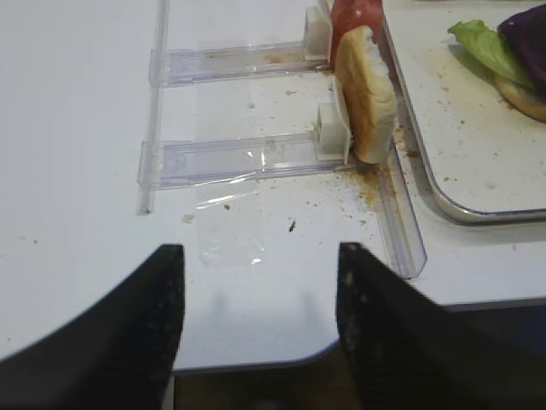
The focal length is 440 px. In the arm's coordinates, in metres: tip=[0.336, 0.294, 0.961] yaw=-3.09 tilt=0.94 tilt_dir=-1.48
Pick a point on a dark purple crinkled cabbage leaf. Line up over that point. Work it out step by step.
Dark purple crinkled cabbage leaf: at (522, 32)
Where the gripper would land: (274, 374)
Offset right in the image ≈ 0.190 m
Offset up in the image ≈ 0.219 m
Image right, in the arm's axes = (cos(yaw), sin(yaw)) = (cos(-3.09), sin(-3.09)) = (-0.999, -0.052)
Image up, in the arm's axes = (-sin(yaw), cos(yaw)) = (0.052, -0.999)
Move = offset right · image right + offset up · image up = 0.190 · (-0.999, -0.052) + 0.219 · (0.052, -0.999) = (-0.178, -0.229) m
New position = tip + move = (0.336, 0.294) + (-0.178, -0.229) = (0.158, 0.065) m
Length of the move = √((-0.178)² + (-0.229)²) = 0.290 m
Already lined up (within 0.02 m)? 0.290 ≥ 0.02, so no
